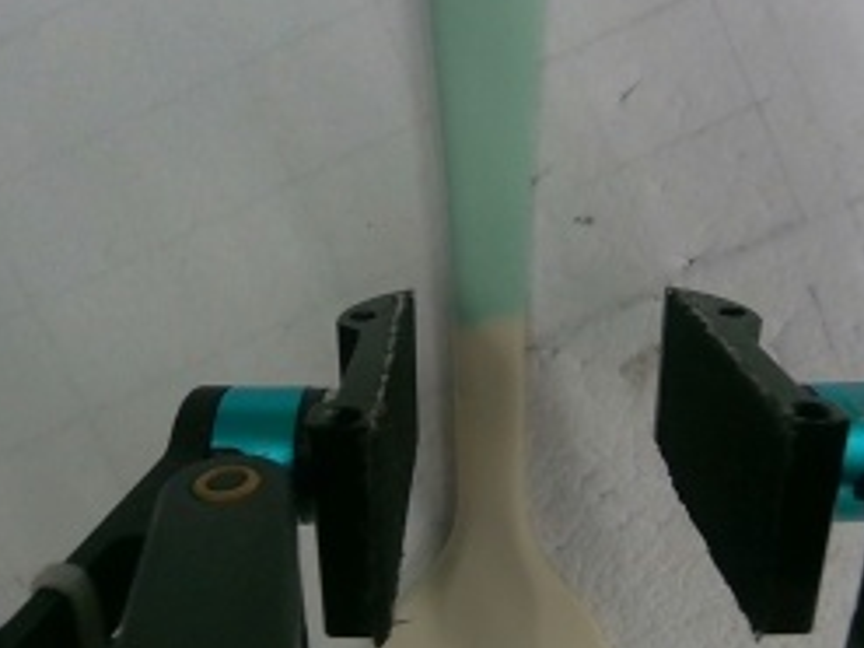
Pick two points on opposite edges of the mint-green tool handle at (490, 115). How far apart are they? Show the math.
Physical size ≈ 1.4 cm
Edge pixels: (442, 115), (533, 115)
Size in pixels = 533 - 442 = 91 px
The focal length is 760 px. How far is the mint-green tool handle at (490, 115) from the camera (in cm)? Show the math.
Depth = focal length × physical size / size in pixels = 760 × 1.4 / 91 = 11.7 cm
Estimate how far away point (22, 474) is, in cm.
12.6
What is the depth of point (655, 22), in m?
0.12
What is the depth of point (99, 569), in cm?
6.9
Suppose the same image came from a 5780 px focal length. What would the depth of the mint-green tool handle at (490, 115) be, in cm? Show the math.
Depth = focal length × physical size / size in pixels = 5780 × 1.4 / 91 = 88.9 cm
